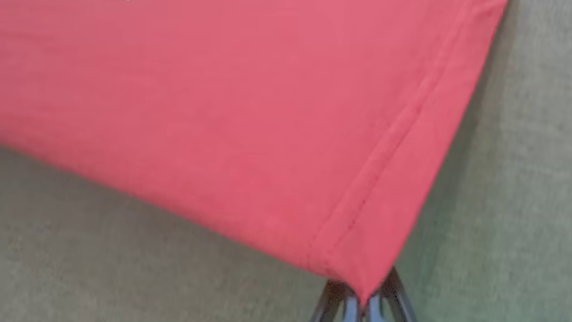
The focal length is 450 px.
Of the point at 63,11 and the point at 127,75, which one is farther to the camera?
the point at 63,11

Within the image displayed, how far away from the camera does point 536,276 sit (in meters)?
0.122

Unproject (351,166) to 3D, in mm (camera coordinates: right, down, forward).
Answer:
(21, 2, 145)

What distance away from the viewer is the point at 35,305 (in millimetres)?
171

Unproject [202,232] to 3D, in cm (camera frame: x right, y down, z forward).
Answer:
(-2.9, 2.6, 16.5)

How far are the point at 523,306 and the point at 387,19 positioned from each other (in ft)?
0.416

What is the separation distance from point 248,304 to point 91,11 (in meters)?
0.160

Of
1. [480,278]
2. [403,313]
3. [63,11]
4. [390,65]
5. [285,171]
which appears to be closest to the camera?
[403,313]

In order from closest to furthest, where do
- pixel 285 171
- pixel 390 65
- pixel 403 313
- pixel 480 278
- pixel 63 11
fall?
pixel 403 313 → pixel 480 278 → pixel 285 171 → pixel 390 65 → pixel 63 11

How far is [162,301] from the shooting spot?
0.155 meters

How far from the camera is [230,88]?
182 millimetres

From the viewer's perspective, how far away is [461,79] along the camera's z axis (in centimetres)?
16.0

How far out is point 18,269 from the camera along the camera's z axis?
18.2cm

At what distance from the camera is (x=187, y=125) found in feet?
0.567

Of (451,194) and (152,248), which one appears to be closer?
(451,194)

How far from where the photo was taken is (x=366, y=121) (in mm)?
157

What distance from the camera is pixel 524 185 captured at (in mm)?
139

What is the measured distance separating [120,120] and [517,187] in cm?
14.3

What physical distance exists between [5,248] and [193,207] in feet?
0.307

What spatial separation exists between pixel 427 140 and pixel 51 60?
160 mm

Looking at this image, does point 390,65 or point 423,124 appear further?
point 390,65

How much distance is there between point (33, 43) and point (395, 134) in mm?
165

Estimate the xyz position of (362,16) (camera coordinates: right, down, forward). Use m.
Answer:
(0.033, -0.060, 0.196)
